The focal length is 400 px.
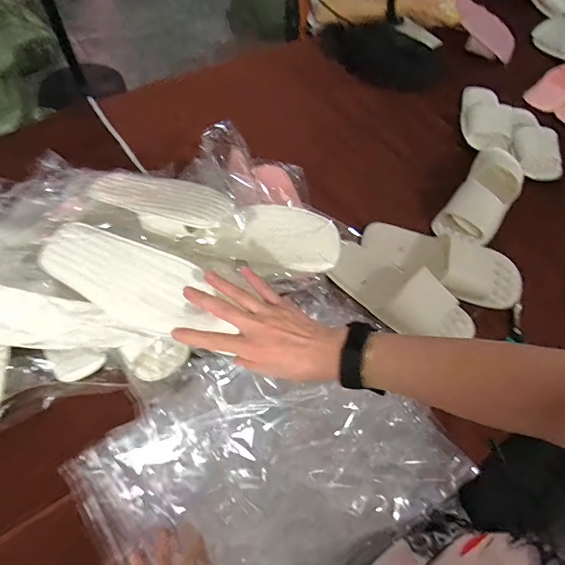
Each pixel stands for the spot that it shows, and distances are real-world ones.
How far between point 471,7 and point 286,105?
0.647 m

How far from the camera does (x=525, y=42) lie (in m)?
1.167

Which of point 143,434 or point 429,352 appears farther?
point 143,434

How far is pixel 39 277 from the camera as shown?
0.528 m

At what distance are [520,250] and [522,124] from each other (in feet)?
1.067

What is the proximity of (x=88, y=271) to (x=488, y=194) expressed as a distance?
72.4 cm

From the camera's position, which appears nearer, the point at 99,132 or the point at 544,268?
the point at 544,268

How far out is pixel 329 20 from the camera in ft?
3.553

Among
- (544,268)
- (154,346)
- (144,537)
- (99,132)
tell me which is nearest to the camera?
(144,537)

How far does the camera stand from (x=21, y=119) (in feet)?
4.870

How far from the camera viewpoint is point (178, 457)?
0.537 meters

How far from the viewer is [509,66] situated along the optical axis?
1.058 meters

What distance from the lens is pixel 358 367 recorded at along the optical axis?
417mm

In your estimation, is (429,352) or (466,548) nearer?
(466,548)

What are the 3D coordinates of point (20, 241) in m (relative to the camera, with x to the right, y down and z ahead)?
(-0.393, -0.062, 0.594)

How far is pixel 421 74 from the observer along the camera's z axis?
1.013 meters

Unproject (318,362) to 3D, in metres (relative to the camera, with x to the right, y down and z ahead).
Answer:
(0.036, 0.082, 0.422)

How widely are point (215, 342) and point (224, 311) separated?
3.4 cm

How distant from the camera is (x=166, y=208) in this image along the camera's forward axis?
54.9cm

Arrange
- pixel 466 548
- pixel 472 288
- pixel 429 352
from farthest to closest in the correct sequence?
1. pixel 472 288
2. pixel 429 352
3. pixel 466 548

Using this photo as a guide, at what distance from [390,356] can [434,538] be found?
187 mm

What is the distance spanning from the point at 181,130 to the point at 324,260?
0.567 metres

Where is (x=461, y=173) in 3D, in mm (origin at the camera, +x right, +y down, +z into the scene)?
(368, -226, 832)
